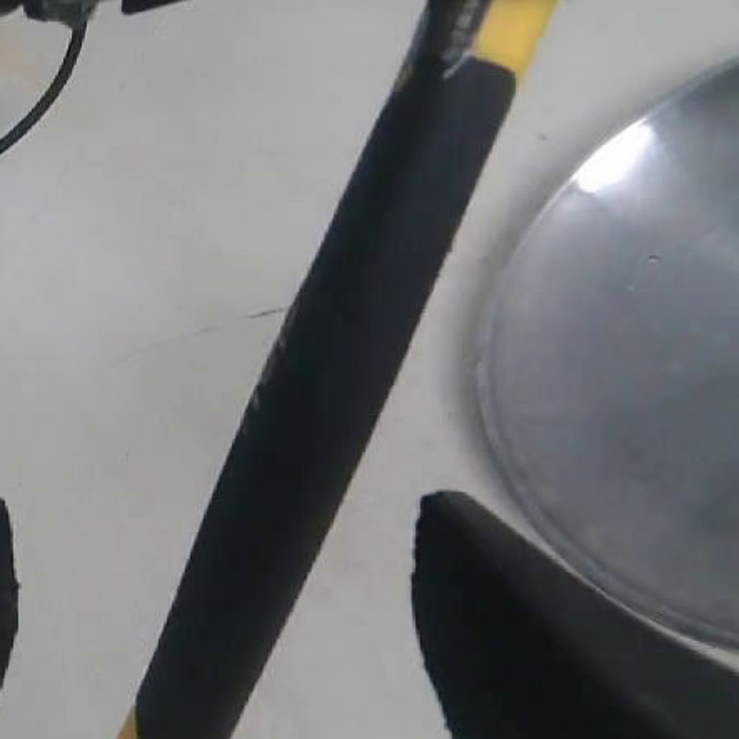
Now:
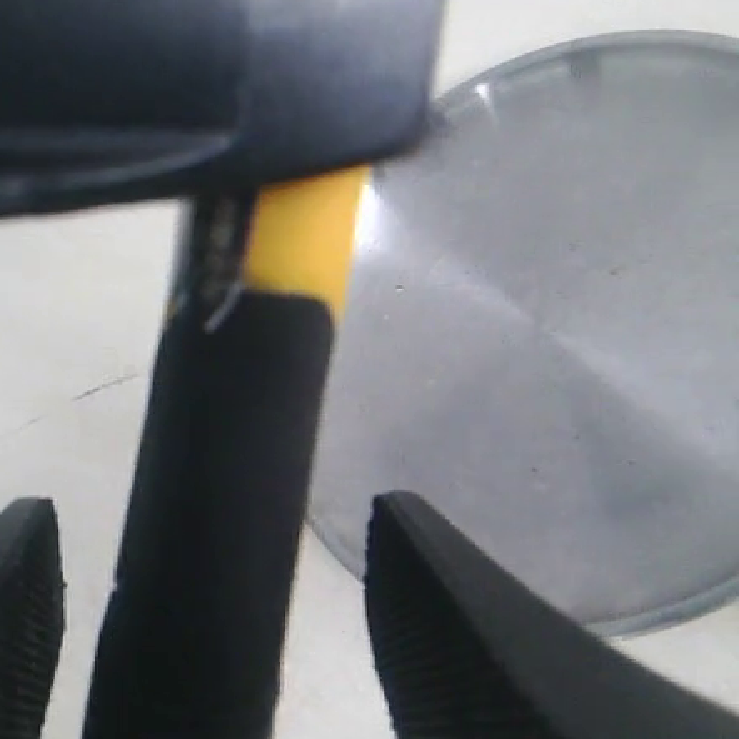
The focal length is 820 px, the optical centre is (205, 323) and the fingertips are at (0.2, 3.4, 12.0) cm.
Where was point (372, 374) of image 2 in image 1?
[604, 351]
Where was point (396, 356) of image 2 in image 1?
[637, 332]
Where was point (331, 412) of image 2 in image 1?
[550, 379]
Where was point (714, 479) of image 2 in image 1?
out of view
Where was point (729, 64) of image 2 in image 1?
out of view
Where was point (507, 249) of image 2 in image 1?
out of view
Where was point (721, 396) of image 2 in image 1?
out of view
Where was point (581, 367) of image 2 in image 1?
out of view
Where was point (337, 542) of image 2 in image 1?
[537, 512]
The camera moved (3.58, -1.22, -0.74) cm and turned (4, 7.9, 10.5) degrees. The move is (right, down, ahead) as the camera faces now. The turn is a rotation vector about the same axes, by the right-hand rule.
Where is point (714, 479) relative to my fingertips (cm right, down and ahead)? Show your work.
Match in image 1: out of view, so can't triangulate
Depth: about 22.8 cm
Right of the camera: about 14.0 cm
Down from the camera: about 4.3 cm
Offset = (right, down, depth) - fingertips = (14.0, 4.3, 22.8) - (0.2, 3.4, 12.0) = (13.8, 0.9, 10.8) cm
Would the fingertips close on that exact spot? no
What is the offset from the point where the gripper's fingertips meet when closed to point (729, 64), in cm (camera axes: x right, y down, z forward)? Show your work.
Match in image 1: out of view, so can't triangulate
Depth: about 26.2 cm
Right of the camera: about 16.6 cm
Down from the camera: about -8.2 cm
Offset = (right, down, depth) - fingertips = (16.6, -8.2, 26.2) - (0.2, 3.4, 12.0) = (16.4, -11.6, 14.2) cm
Would the fingertips close on that exact spot? no
